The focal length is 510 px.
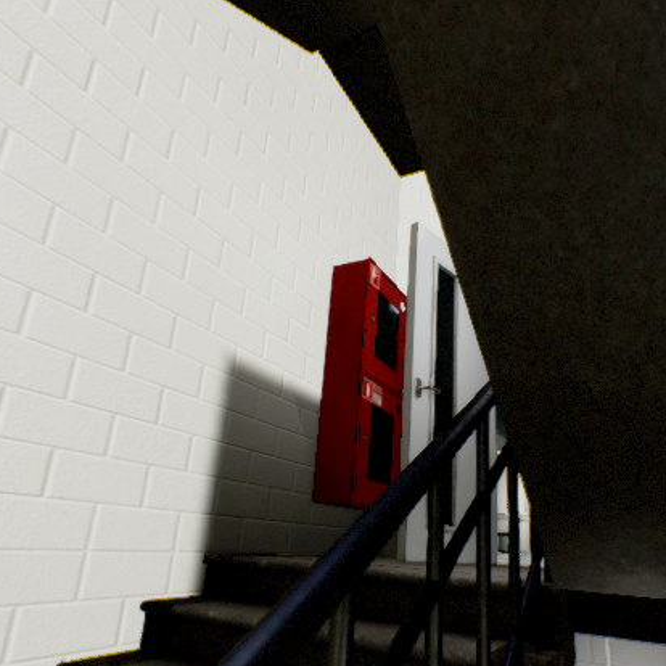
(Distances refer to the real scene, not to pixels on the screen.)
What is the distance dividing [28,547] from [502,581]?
155cm

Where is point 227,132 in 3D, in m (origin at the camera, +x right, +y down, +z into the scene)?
(-0.54, -1.03, 2.84)

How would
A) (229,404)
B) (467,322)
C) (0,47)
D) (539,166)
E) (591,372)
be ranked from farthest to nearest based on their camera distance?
(467,322)
(229,404)
(0,47)
(591,372)
(539,166)

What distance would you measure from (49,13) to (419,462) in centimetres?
218

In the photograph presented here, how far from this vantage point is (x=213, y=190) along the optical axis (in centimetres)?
268

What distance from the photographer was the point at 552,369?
37.9 inches

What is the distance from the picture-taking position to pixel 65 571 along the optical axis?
1737 mm

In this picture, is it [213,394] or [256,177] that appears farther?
[256,177]

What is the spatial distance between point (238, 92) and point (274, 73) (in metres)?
0.45

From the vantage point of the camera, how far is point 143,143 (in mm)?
2344

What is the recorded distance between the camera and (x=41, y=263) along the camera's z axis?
6.11 ft

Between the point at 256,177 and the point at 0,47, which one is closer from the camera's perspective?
the point at 0,47

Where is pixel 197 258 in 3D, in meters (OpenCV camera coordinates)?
(-0.63, -0.34, 2.51)

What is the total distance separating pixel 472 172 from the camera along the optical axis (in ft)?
2.61

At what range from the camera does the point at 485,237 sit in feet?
2.79

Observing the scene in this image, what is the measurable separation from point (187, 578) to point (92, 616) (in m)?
0.44

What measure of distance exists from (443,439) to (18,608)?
1.53m

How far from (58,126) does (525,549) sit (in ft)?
52.5

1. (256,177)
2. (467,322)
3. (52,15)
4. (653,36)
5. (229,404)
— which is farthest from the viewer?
(467,322)

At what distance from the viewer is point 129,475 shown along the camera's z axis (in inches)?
79.1

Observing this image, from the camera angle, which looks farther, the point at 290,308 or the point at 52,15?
the point at 290,308

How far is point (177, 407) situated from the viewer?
226 cm

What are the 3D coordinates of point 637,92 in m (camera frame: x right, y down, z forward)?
(0.39, -0.30, 0.66)
